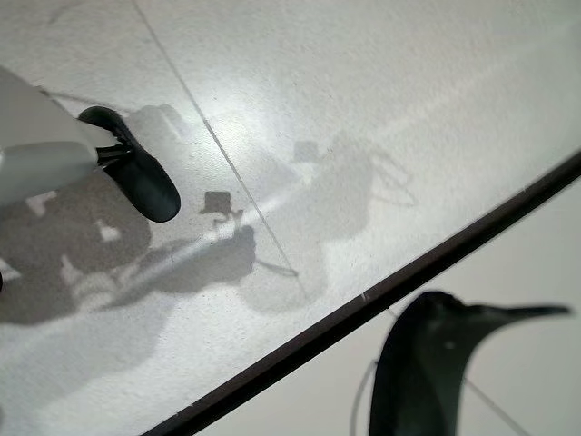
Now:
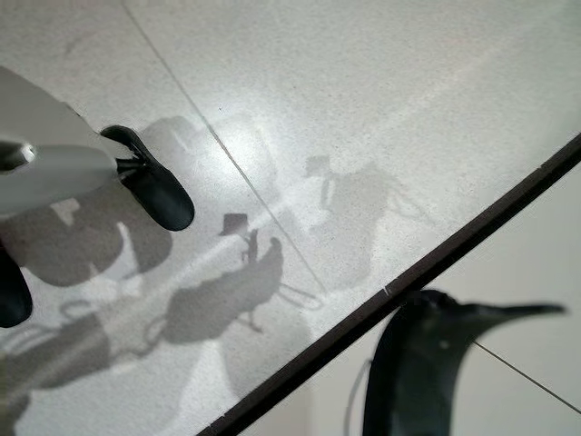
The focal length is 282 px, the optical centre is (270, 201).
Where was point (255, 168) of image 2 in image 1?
[247, 164]
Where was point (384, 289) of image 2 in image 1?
[362, 295]
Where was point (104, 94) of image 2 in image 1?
[91, 69]
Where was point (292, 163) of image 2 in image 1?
[285, 163]
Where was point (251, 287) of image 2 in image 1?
[233, 284]
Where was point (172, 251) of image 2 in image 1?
[152, 241]
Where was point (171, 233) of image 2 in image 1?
[153, 224]
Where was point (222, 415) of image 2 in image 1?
[190, 405]
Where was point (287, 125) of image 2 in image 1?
[283, 123]
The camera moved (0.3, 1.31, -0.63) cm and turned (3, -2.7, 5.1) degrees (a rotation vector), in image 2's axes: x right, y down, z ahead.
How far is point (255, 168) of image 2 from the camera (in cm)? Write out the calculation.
In image 1: (247, 164)
Lens distortion: small
With the camera's turn undone = (247, 164) rotated by (-3, 2.7, -5.1) degrees = (258, 181)
Parallax in y = 181 - 168 = 13 px
Pixels from centre = 181 - 201 = -20 px
Depth = (focal length * move down - pixels from centre * move ahead) / parallax = (282 * 1.31 - (-20) * (-0.63)) / 13 = (369.42 - 12.6) / 13 = 356.82 / 13 = 27.4 cm
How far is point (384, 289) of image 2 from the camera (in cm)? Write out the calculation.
In image 1: (362, 295)
Lens distortion: small
With the camera's turn undone = (362, 295) rotated by (-3, 2.7, -5.1) degrees = (388, 304)
Parallax in y = 304 - 289 = 15 px
Pixels from centre = 304 - 201 = 103 px
Depth = (focal length * move down - pixels from centre * move ahead) / parallax = (282 * 1.31 - 103 * (-0.63)) / 15 = (369.42 - (-64.89)) / 15 = 434.31 / 15 = 29.0 cm
